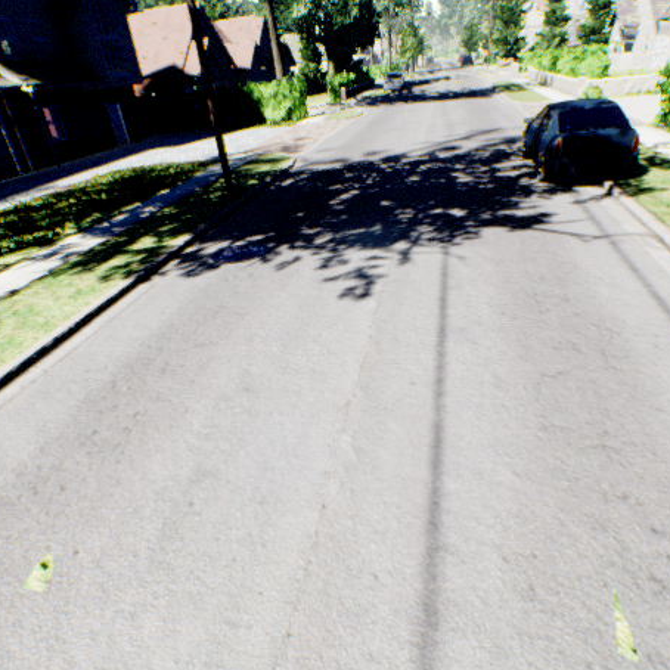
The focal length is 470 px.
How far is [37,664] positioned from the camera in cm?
291

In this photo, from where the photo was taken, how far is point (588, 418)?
4.32 m

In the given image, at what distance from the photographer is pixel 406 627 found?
2.88 meters

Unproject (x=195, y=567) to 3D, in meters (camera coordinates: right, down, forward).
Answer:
(-1.00, 1.67, 3.38)

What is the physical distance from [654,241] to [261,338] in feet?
21.7

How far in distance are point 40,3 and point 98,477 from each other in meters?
27.5

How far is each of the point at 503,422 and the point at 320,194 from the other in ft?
32.5

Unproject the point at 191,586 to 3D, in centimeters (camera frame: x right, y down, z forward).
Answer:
(-100, 175, 326)

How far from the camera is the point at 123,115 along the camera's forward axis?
28.3m

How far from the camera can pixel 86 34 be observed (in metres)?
23.9

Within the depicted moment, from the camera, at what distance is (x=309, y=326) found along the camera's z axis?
6370mm

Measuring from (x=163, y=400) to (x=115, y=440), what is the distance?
2.20 feet

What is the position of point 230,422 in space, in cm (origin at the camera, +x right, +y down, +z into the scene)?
(-105, 89, 477)

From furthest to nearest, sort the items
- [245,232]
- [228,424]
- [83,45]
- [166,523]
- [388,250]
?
1. [83,45]
2. [245,232]
3. [388,250]
4. [228,424]
5. [166,523]

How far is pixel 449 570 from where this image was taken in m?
3.17

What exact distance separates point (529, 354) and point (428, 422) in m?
1.64

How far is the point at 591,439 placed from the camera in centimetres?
409

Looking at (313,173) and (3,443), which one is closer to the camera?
(3,443)

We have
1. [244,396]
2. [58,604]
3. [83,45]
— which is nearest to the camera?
[58,604]

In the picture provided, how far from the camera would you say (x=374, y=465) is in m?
4.07

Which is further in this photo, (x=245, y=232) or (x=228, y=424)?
(x=245, y=232)

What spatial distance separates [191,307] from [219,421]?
3.01m

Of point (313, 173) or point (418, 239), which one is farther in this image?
point (313, 173)
